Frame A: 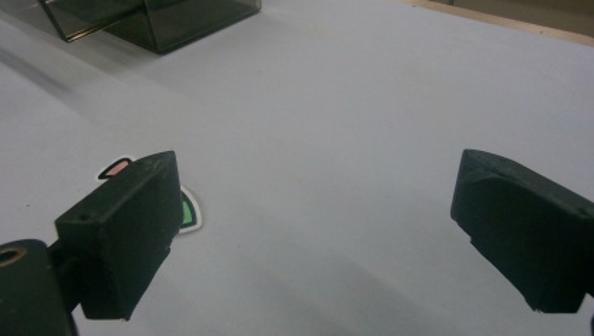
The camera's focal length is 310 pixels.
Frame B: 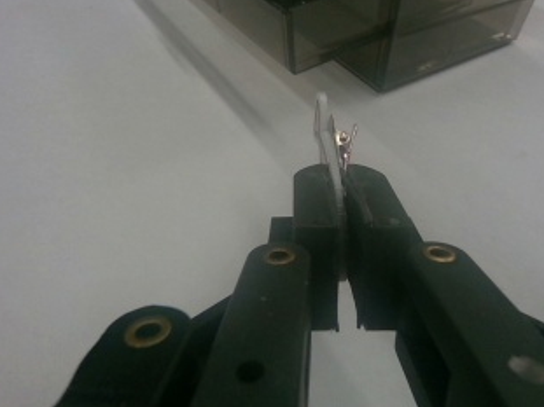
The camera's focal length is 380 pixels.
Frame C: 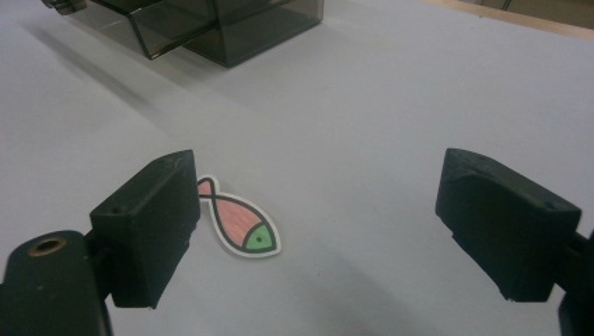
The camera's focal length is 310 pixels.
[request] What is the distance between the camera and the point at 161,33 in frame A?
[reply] 0.243 m
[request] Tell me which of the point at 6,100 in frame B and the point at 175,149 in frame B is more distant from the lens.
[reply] The point at 6,100 in frame B
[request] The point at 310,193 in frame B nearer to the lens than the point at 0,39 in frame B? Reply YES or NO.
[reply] YES
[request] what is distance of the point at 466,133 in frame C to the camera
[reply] 0.205 m
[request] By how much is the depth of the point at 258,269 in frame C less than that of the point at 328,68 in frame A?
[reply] 0.113 m
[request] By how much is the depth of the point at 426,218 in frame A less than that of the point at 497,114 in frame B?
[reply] 0.057 m
